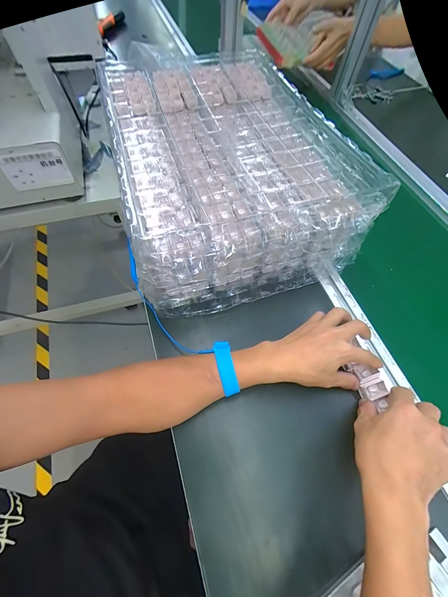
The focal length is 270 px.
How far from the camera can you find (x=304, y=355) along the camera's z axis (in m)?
0.331

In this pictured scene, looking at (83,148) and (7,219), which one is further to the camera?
(83,148)

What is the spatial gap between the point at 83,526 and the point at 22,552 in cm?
9.1

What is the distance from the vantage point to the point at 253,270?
1.376ft

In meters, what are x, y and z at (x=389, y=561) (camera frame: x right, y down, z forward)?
(0.130, 0.207, 0.209)

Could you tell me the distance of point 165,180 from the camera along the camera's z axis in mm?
410

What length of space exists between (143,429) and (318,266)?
0.353 m

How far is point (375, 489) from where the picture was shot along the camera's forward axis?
24.4 centimetres

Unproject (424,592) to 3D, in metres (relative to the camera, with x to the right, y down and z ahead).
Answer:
(0.150, 0.220, 0.199)

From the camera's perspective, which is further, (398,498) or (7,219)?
(7,219)

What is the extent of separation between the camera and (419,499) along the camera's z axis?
236 millimetres

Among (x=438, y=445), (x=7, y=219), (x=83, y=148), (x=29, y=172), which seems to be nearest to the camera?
(x=438, y=445)

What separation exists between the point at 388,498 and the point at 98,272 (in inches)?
59.36

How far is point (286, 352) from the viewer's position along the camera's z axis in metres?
0.337

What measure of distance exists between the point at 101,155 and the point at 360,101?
2.568ft

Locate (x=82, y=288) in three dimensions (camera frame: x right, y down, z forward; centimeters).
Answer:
(-79.4, -5.7, 148.7)

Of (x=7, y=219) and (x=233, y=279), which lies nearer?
(x=233, y=279)

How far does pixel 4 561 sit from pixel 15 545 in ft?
0.036

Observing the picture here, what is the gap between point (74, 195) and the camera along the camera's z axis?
0.643 m

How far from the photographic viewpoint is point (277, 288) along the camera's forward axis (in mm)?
455

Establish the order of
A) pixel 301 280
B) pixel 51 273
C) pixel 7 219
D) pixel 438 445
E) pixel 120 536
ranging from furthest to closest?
pixel 51 273
pixel 7 219
pixel 301 280
pixel 120 536
pixel 438 445

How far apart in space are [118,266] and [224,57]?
1098 mm

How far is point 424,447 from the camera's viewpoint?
260mm
